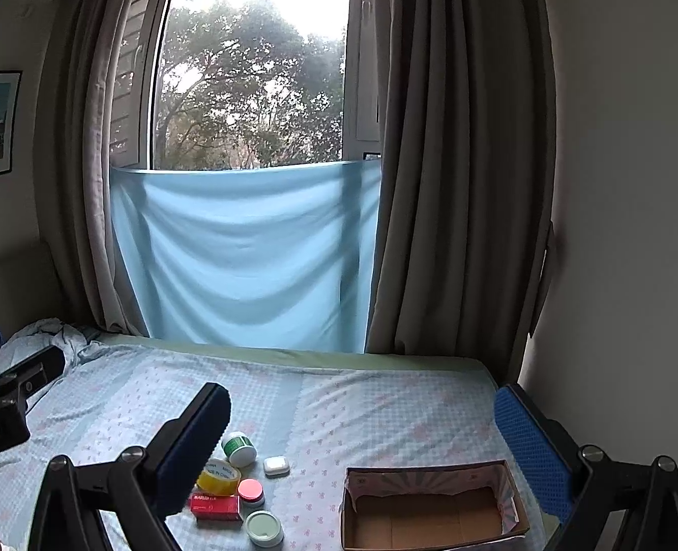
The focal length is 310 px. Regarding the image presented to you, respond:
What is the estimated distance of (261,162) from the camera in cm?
116.3

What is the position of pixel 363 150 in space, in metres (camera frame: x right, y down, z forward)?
(0.081, -0.447, 1.053)

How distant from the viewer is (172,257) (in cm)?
126.3

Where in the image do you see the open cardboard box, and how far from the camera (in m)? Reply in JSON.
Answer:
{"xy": [432, 510], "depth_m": 0.497}

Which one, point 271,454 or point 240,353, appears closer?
point 271,454

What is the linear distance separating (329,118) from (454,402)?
1069mm

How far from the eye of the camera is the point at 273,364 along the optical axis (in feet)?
3.383

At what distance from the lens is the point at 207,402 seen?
0.091m

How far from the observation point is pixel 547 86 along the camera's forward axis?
62.4cm

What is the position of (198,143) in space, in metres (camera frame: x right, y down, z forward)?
(-0.609, -0.572, 1.164)

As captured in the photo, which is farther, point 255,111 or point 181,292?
point 181,292

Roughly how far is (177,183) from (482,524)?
60.19 inches

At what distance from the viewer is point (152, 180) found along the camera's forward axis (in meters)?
1.162

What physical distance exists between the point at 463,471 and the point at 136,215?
5.085ft

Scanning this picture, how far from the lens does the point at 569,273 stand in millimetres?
764

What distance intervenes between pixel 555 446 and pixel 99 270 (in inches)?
57.76

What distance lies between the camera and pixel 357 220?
1.166 m

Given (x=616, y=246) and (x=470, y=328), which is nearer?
(x=616, y=246)
